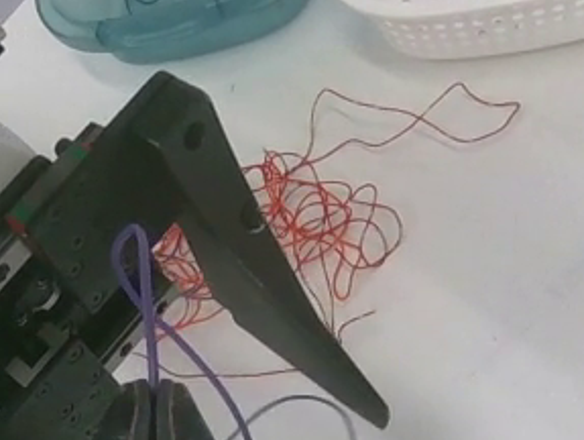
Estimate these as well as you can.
> What's the range from the camera to the point at 92,13 (cm)? Leave out the unit.
70.8
> quick q: the point at 540,70 under 29 cm from the cam?
No
> Distance of the point at 241,212 from camera < 14 cm?
No
